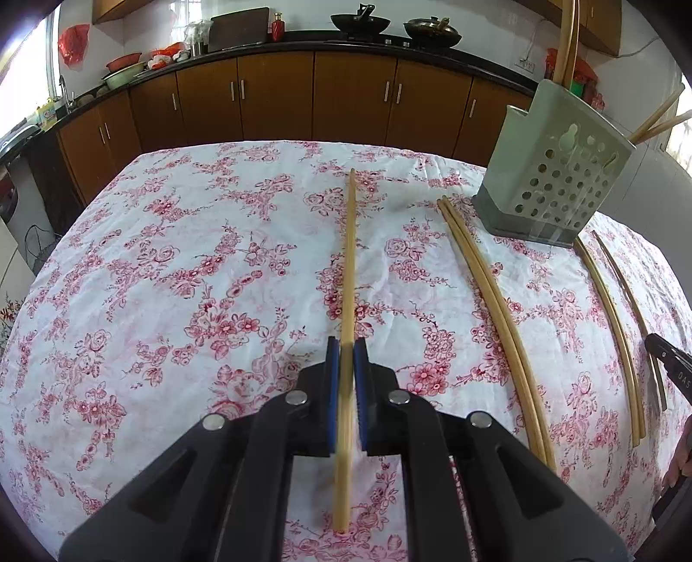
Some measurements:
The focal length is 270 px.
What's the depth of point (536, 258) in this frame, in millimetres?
The camera is 187 millimetres from point (536, 258).
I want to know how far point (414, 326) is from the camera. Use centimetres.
About 13.8 centimetres from the camera.
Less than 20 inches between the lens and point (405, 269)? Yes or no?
Yes
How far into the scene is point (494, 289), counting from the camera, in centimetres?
That's 15.3 centimetres.
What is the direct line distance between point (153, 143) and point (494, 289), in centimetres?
roughly 178.7 centimetres
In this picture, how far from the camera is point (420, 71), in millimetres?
Maybe 877 millimetres.
